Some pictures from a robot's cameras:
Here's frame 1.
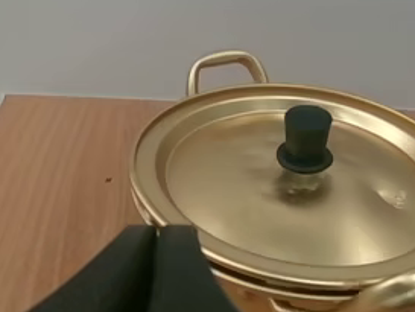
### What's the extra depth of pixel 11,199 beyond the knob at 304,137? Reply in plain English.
Approximately 10.5 cm.

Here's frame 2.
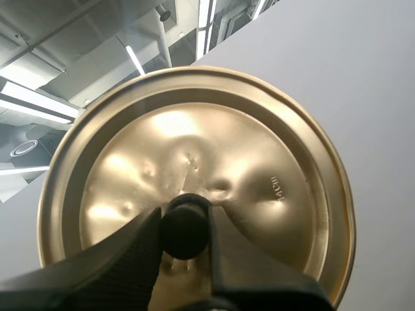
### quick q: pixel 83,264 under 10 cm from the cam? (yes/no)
yes

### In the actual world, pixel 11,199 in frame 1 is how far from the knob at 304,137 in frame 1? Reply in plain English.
Looks like 20.4 cm.

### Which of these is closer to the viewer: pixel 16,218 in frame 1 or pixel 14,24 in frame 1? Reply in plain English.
That would be pixel 16,218 in frame 1.

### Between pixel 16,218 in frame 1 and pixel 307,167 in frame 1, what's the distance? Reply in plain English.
Approximately 18.9 cm.

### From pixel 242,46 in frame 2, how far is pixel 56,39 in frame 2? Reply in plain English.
Around 192.5 cm, point to point.

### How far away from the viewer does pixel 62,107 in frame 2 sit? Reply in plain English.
Close to 194.1 cm.

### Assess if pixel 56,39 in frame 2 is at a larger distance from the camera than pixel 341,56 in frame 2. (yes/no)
yes

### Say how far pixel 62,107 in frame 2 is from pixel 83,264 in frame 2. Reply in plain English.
I get 221.8 cm.

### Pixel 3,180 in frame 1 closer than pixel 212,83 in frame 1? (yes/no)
yes

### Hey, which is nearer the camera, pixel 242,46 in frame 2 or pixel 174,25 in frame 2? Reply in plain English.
Going with pixel 242,46 in frame 2.

